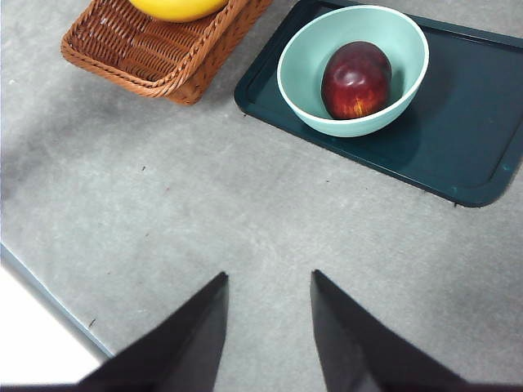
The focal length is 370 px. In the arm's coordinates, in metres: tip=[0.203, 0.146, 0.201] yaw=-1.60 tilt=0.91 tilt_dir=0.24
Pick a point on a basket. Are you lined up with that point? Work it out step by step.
Basket: at (153, 57)
Where the gripper would land if lowered straight down: (345, 344)
Error right in the image: about -0.194 m
Error up in the image: about 0.322 m
Image right, in the arm's axes = (cos(yaw), sin(yaw)) = (cos(-1.60), sin(-1.60)) = (-0.029, -1.000)
Image up, in the arm's axes = (-sin(yaw), cos(yaw)) = (1.000, -0.029)
Move = error right * image right + error up * image up = -0.194 * (-0.029, -1.000) + 0.322 * (1.000, -0.029) = (0.328, 0.185) m
Target = tip + move = (0.203, 0.146) + (0.328, 0.185) = (0.531, 0.331) m
Length of the move = sqrt(0.328^2 + 0.185^2) = 0.377 m
Lined up (within 0.02 m)? 0.377 >= 0.02, so no
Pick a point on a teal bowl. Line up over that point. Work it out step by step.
Teal bowl: at (382, 26)
Where the gripper would land if lowered straight down: (345, 344)
Error right in the image: about 0.062 m
Error up in the image: about 0.246 m
Image right, in the arm's axes = (cos(yaw), sin(yaw)) = (cos(-1.60), sin(-1.60)) = (-0.029, -1.000)
Image up, in the arm's axes = (-sin(yaw), cos(yaw)) = (1.000, -0.029)
Move = error right * image right + error up * image up = 0.062 * (-0.029, -1.000) + 0.246 * (1.000, -0.029) = (0.244, -0.069) m
Target = tip + move = (0.203, 0.146) + (0.244, -0.069) = (0.447, 0.077) m
Length of the move = sqrt(0.244^2 + (-0.069)^2) = 0.254 m
Lined up before moving (within 0.02 m)? 0.254 >= 0.02, so no
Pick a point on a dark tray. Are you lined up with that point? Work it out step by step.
Dark tray: at (454, 144)
Where the gripper would land if lowered straight down: (345, 344)
Error right in the image: about 0.105 m
Error up in the image: about 0.150 m
Image right, in the arm's axes = (cos(yaw), sin(yaw)) = (cos(-1.60), sin(-1.60)) = (-0.029, -1.000)
Image up, in the arm's axes = (-sin(yaw), cos(yaw)) = (1.000, -0.029)
Move = error right * image right + error up * image up = 0.105 * (-0.029, -1.000) + 0.150 * (1.000, -0.029) = (0.147, -0.109) m
Target = tip + move = (0.203, 0.146) + (0.147, -0.109) = (0.350, 0.037) m
Length of the move = sqrt(0.147^2 + (-0.109)^2) = 0.183 m
Lined up (within 0.02 m)? 0.183 >= 0.02, so no
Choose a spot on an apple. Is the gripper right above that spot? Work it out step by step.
Apple: at (356, 73)
Where the gripper would land if lowered straight down: (345, 344)
Error right in the image: about 0.035 m
Error up in the image: about 0.191 m
Image right, in the arm's axes = (cos(yaw), sin(yaw)) = (cos(-1.60), sin(-1.60)) = (-0.029, -1.000)
Image up, in the arm's axes = (-sin(yaw), cos(yaw)) = (1.000, -0.029)
Move = error right * image right + error up * image up = 0.035 * (-0.029, -1.000) + 0.191 * (1.000, -0.029) = (0.190, -0.041) m
Target = tip + move = (0.203, 0.146) + (0.190, -0.041) = (0.393, 0.105) m
Length of the move = sqrt(0.190^2 + (-0.041)^2) = 0.194 m
Lined up (within 0.02 m)? 0.194 >= 0.02, so no
